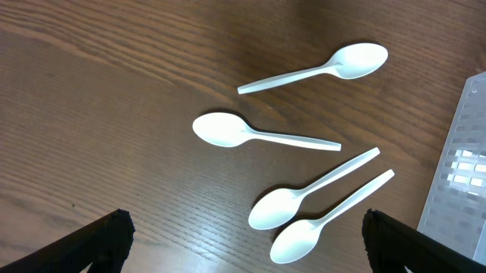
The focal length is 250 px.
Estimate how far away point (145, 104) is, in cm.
29.0
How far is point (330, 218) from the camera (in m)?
0.28
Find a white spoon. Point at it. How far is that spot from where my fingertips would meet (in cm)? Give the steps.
Where the fingertips would meet: pixel (242, 223), depth ≈ 9.5 cm
White spoon: pixel (294, 243), depth ≈ 27.6 cm
Ahead = object depth - fingertip depth = 27.6 - 9.5 = 18.1 cm
Right of the fingertips ≈ 5.7 cm
Down from the fingertips ≈ 8.7 cm
Distance = √(ahead² + right² + down²) = √(18.1² + 5.7² + 8.7²) = 20.9 cm
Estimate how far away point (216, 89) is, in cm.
28.8
